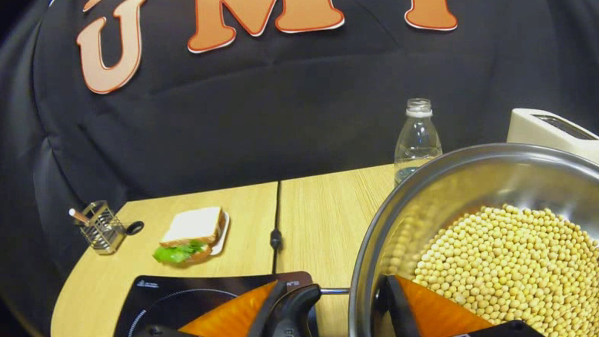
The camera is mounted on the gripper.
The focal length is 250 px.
Is the point at 496,153 less than 32 cm from the camera? Return a boolean. Answer: true
How far away from the viewer does the point at 484,83 sit? (Unit: centimetres) Answer: That's 49.4 cm.
How far is the point at 385,52 from me, looking through this camera? (Unit: centimetres) Answer: The depth is 47.2 cm.
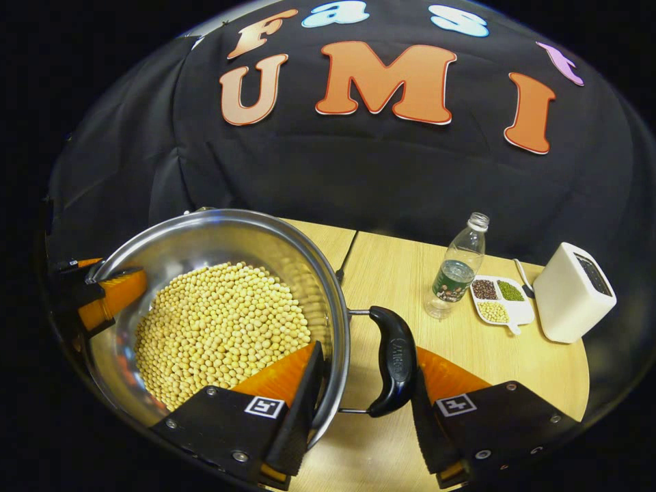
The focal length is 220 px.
Is the point at 271,378 less than 6.2 cm from the camera? Return a boolean. Answer: false
How far away from the viewer does the point at 411,214 sit? (Unit: centimetres) Answer: That's 65.1 cm.
How far is the point at 186,234 from me, looking through this camera? (Unit: centimetres) Answer: The depth is 23.3 cm.
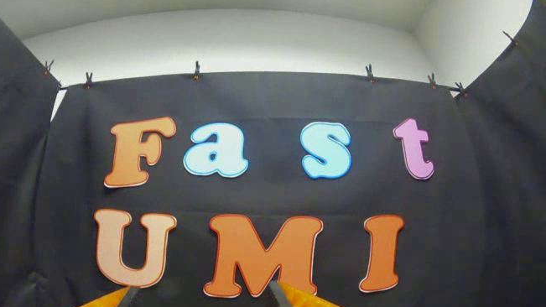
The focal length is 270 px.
Is the point at 382,226 less than 100 cm from the camera? Return a boolean. Answer: true
How far away from the viewer does the point at 154,31 sit? (Unit: centimetres) Answer: That's 199.5 cm.
How far is the point at 123,123 from me, looking through this camera? (Unit: centimetres) Answer: The depth is 98.1 cm.
